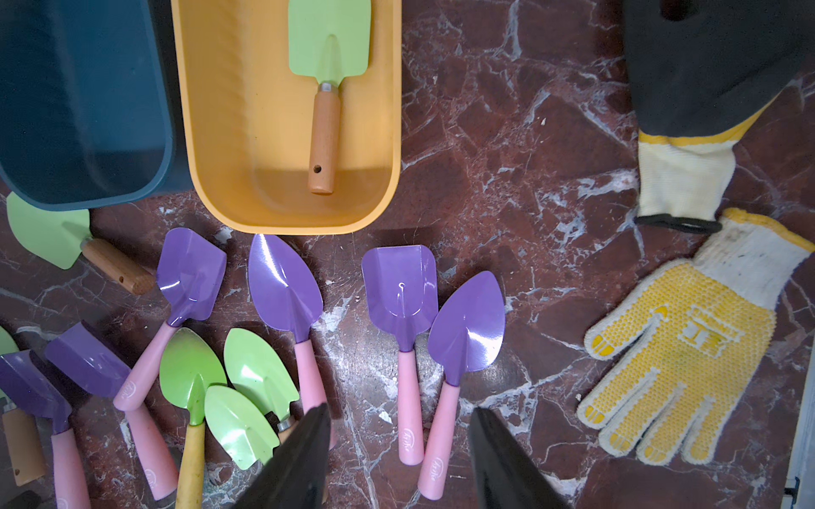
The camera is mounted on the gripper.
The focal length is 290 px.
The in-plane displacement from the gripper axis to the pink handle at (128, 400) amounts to 28.9 cm left and 17.6 cm down.
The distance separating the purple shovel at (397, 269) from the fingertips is 17.9 cm.
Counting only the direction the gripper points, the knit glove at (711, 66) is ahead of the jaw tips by 19.3 cm.
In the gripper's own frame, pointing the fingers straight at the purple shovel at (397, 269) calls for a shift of 0.3 cm left and 4.3 cm down.
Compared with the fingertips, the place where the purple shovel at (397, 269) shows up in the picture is higher.
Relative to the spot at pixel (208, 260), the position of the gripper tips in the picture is lower.
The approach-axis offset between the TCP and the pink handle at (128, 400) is 14.4 cm.
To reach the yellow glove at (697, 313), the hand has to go right.
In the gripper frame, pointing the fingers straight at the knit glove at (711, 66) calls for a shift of 23.5 cm right and 11.1 cm up.
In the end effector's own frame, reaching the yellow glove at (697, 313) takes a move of 26.8 cm right, 7.0 cm down and 14.8 cm forward.
